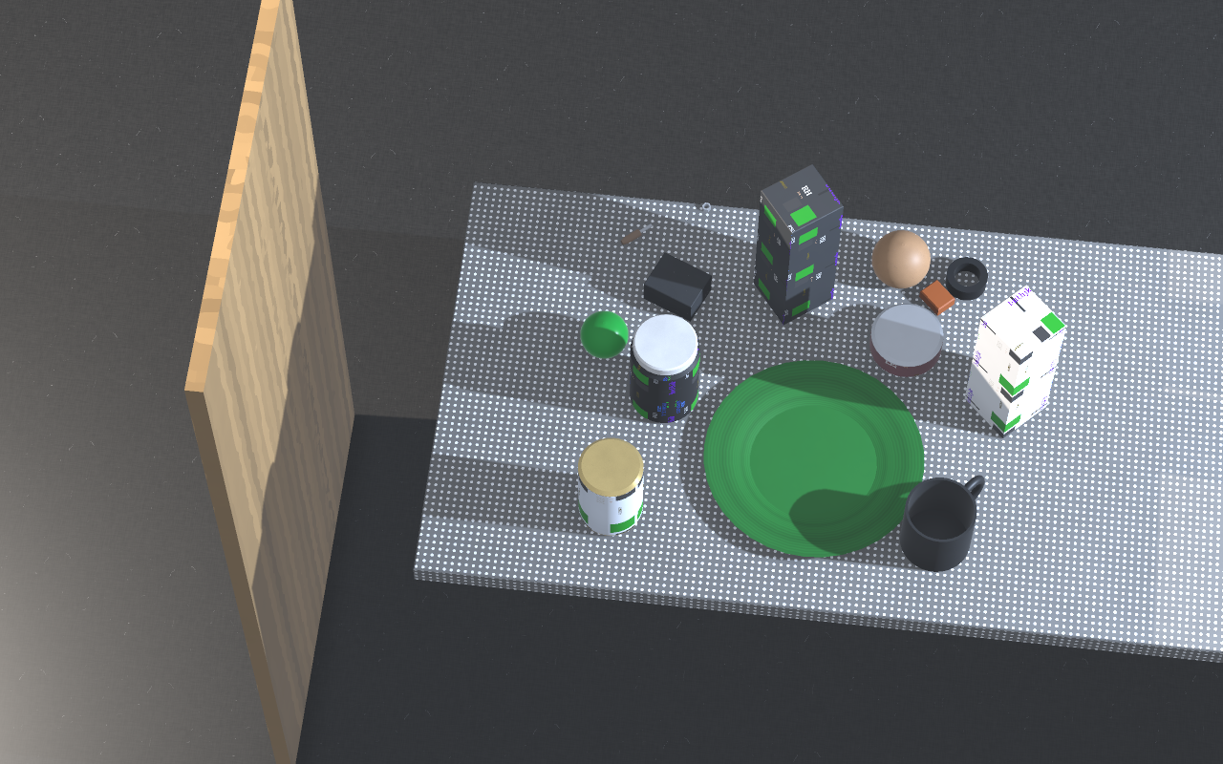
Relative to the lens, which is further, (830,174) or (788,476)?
(830,174)

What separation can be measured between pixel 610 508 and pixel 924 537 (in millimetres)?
354

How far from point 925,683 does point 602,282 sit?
32.91 inches

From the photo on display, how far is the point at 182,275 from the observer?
185.24 inches

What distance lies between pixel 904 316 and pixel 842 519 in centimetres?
26.4

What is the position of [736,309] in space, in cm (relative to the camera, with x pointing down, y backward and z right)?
(-8.6, -390.2, 14.8)

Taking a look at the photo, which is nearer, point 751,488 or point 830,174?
point 751,488

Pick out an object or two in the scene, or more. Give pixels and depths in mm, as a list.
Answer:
- block [936,297]: 3892 mm

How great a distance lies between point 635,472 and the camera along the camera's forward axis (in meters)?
3.678

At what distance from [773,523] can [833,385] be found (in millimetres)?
194

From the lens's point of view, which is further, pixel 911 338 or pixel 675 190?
pixel 675 190

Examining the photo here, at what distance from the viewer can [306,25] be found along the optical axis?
490.9cm

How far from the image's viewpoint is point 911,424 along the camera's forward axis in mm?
3812

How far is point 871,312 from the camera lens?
12.797 feet

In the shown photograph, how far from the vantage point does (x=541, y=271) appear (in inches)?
154.61

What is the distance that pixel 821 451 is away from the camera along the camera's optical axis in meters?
3.809

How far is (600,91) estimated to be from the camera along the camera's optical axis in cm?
485.3

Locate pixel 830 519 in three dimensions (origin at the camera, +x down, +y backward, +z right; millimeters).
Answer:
(158, -3767, 252)
